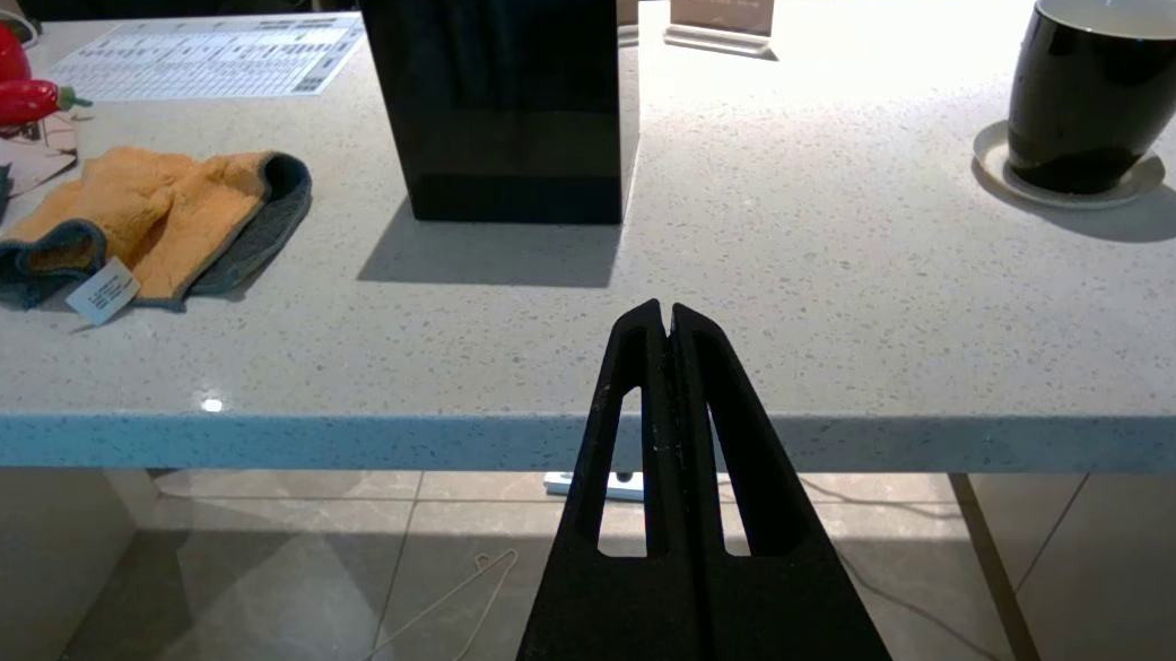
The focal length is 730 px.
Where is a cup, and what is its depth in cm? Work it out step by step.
Location: (1116, 45)
Edges: (1019, 60), (1174, 112)
Size in the image = √((1174 − 1019)² + (112 − 60)²) = 163 px
Real size ≈ 8.9 cm
Depth = focal length × real size / size in the image = 730 × 8.9 / 163 = 39.9 cm
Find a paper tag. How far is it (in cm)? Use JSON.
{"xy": [107, 292], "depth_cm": 40.7}
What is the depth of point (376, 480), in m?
1.492
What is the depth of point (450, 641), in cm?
123.7
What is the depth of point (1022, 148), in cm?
46.0
